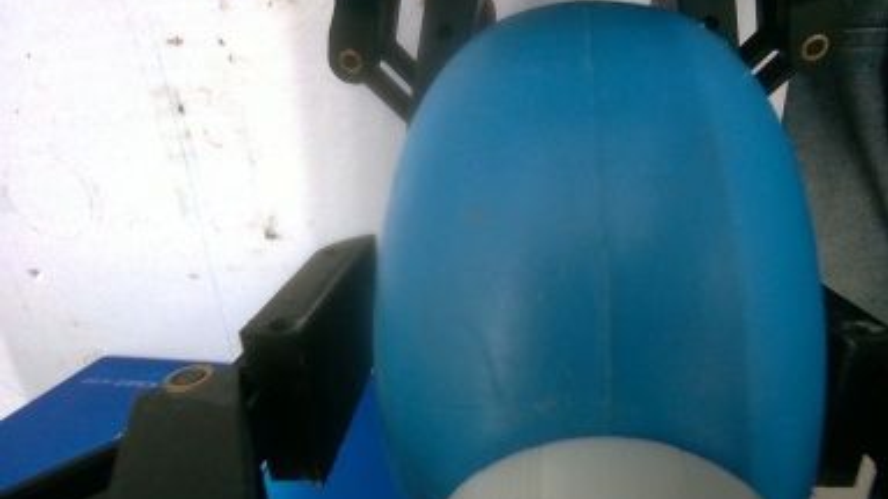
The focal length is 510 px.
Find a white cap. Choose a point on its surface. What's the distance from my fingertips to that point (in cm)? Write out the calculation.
Where the fingertips would meet: at (534, 286), depth: about 11.4 cm
White cap: at (603, 490), depth: about 5.3 cm
Forward = object depth - fingertip depth = 5.3 - 11.4 = -6.1 cm
Right of the fingertips: about 0.2 cm
Down from the fingertips: about 1.8 cm
Distance = sqrt(forward^2 + right^2 + down^2) = sqrt((-6.1)^2 + 0.2^2 + 1.8^2) = 6.4 cm
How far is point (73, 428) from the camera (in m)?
0.250
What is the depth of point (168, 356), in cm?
30.9
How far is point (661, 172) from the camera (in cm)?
6.3
